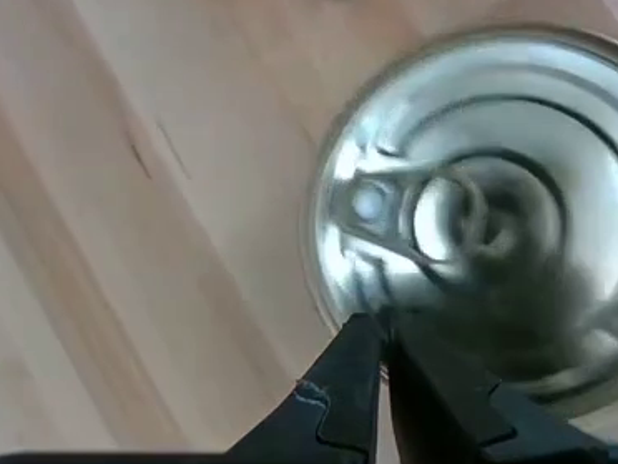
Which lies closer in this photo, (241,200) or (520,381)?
(520,381)

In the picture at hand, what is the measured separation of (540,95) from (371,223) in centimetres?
5.5

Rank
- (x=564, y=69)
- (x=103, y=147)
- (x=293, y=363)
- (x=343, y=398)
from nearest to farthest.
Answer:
(x=343, y=398), (x=564, y=69), (x=293, y=363), (x=103, y=147)

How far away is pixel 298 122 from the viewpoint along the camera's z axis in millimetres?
166

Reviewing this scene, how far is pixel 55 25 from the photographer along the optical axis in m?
0.19

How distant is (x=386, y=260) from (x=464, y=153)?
35 mm

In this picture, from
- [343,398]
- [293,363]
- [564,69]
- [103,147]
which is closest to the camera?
[343,398]

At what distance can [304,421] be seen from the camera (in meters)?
0.06

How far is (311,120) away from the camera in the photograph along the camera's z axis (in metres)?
0.17

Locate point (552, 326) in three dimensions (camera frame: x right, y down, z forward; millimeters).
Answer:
(64, 25, 137)

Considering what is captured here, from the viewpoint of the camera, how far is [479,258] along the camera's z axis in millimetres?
140

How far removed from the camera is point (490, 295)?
0.14m

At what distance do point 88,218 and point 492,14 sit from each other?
144mm

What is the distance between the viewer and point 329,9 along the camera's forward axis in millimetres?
163

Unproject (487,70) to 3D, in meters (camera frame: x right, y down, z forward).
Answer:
(0.047, -0.042, 0.140)

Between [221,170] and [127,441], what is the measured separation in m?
0.10

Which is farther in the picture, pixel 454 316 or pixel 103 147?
pixel 103 147

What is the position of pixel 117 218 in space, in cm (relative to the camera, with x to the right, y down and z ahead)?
(-6.4, -0.4, 18.7)

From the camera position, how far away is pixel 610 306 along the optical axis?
133mm

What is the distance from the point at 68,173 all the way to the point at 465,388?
0.541 feet

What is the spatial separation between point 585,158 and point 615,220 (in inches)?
0.69

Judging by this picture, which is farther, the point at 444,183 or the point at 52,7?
the point at 52,7

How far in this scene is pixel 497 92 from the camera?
0.462ft
